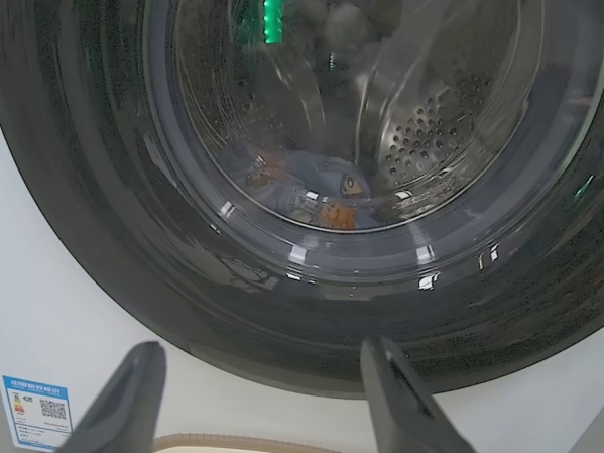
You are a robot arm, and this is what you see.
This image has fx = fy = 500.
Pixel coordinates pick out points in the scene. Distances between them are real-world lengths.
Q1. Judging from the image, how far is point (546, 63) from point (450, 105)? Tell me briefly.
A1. Around 6.6 centimetres.

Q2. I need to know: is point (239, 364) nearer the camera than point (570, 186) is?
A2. Nope.

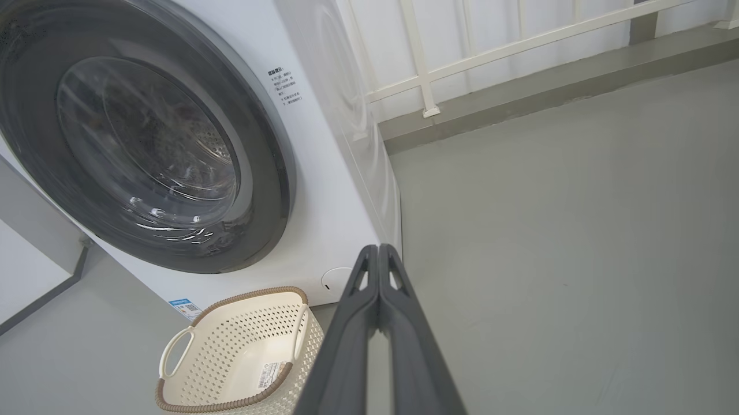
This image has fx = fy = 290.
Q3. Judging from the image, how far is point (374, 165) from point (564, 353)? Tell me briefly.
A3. Around 46.1 centimetres.

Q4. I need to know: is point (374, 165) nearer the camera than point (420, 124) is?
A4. Yep.

